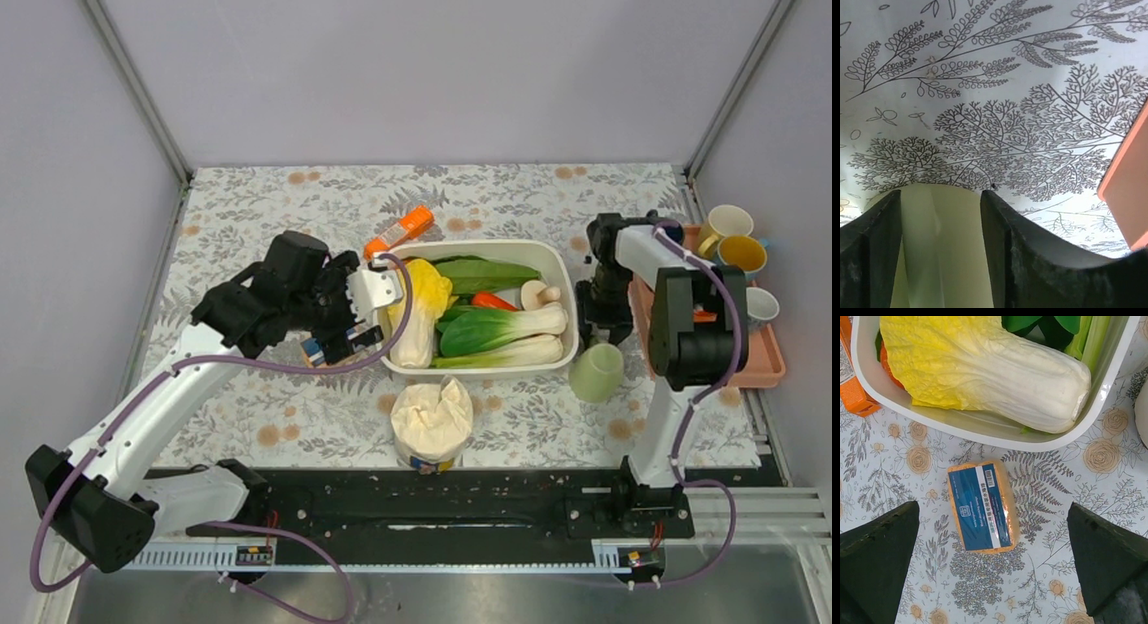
Looking through the camera, the mug at x=941, y=268 is about 141 mm away.
By my estimate, the spot at x=1014, y=80 is 118 mm from the camera.
Of the spot at x=1035, y=234 and the spot at x=992, y=241, nearest the camera position is the spot at x=1035, y=234.
Between the spot at x=962, y=166 and the spot at x=1107, y=26, the one closer to the camera is the spot at x=1107, y=26.
The mug at x=941, y=268 lies at a distance from the spot at x=1014, y=80 of about 89 mm.
The spot at x=1004, y=295 has a depth from the camera of 97 mm.
The distance between the lens and the spot at x=886, y=289 is 105 mm.
Between the spot at x=1107, y=26 and the spot at x=992, y=241, the distance is 84 mm.
